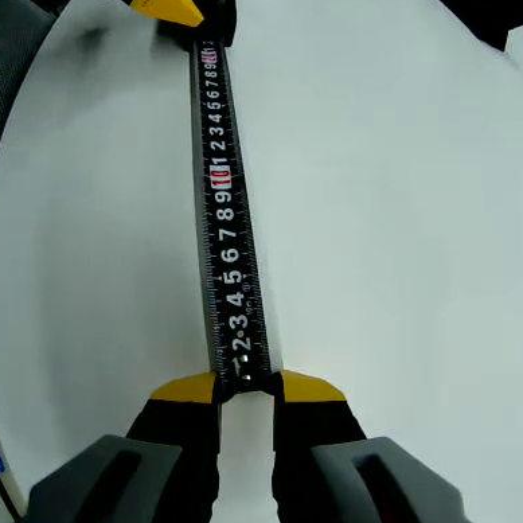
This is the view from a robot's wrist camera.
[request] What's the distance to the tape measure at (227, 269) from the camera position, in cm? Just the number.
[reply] 12.0
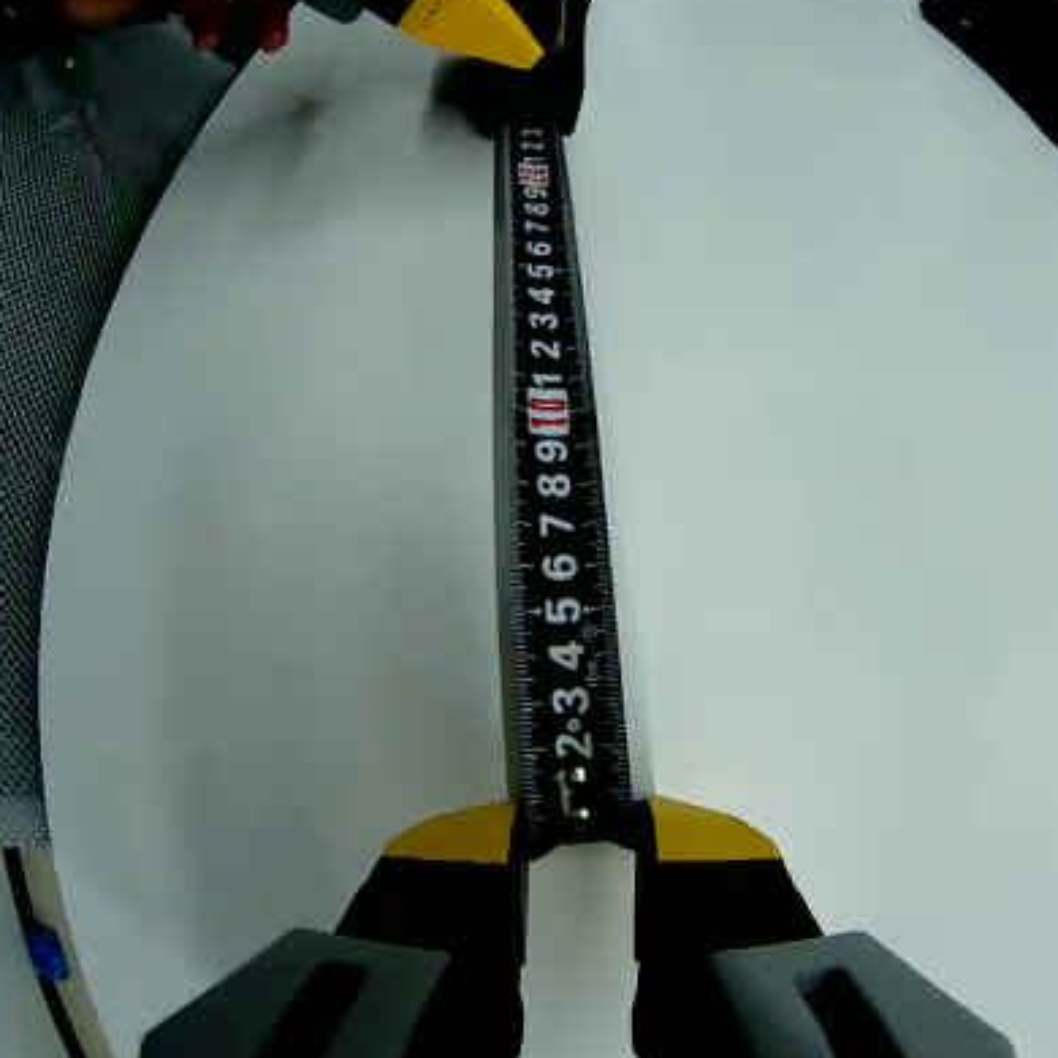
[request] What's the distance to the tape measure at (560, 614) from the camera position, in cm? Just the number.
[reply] 12.2
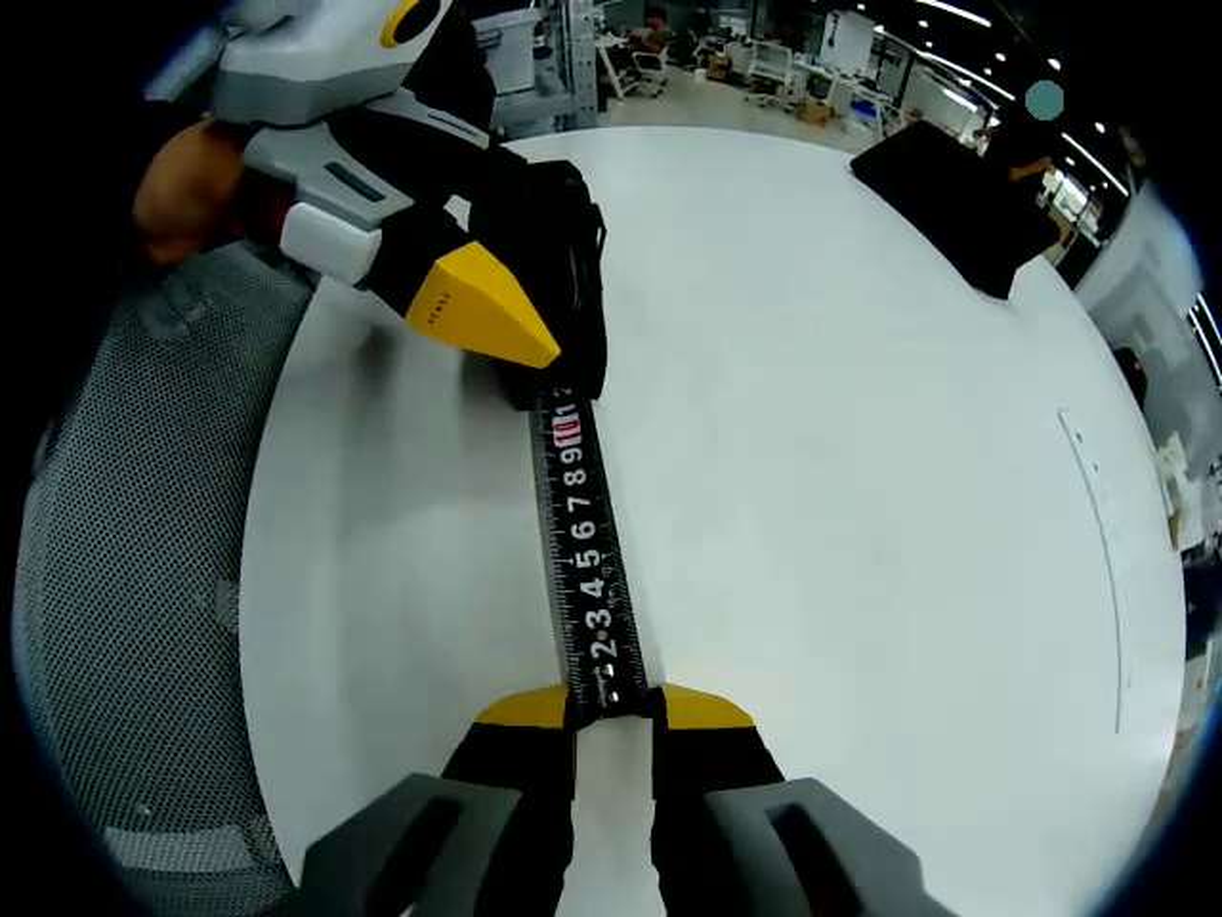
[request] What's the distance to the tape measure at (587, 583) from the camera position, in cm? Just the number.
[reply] 11.9
